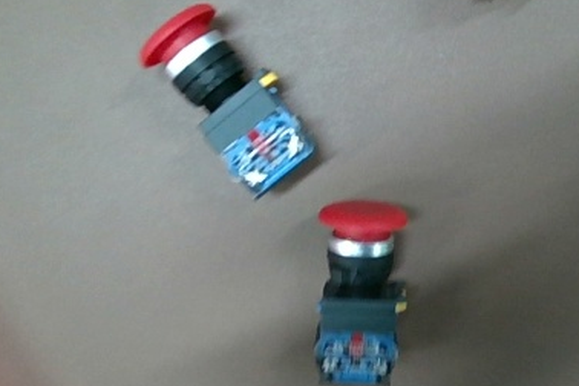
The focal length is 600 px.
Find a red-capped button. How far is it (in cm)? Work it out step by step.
Pixel: (187, 25)
Endpoints: (141, 62), (212, 8)
Apparent span = sqrt((212 - 141)^2 + (62 - 8)^2) = 89 px
Real span: about 3.6 cm
Distance from the camera = focal length * real span / apparent span = 600 * 3.6 / 89 = 24.3 cm
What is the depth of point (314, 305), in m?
0.28
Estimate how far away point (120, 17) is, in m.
0.26
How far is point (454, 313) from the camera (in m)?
0.28
